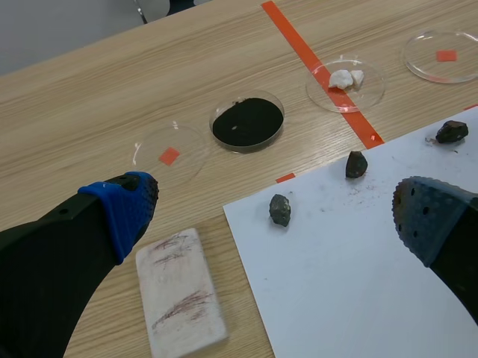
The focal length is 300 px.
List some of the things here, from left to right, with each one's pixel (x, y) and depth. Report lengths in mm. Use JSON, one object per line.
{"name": "petri dish", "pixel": [173, 153], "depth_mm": 342}
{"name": "white stone", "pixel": [183, 315], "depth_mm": 238}
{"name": "black powder", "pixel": [249, 121], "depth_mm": 344}
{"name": "petri dish", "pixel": [251, 121], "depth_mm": 345}
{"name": "dark rock", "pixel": [279, 210], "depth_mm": 265}
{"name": "white paper sheet", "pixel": [330, 274], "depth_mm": 249}
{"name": "white stone", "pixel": [342, 79], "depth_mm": 342}
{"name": "petri dish", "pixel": [352, 99], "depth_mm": 340}
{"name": "dark rock", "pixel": [356, 165], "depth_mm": 279}
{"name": "white stone", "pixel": [358, 76], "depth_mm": 343}
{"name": "petri dish", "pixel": [432, 55], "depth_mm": 355}
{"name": "dark rock", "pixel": [451, 131], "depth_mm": 279}

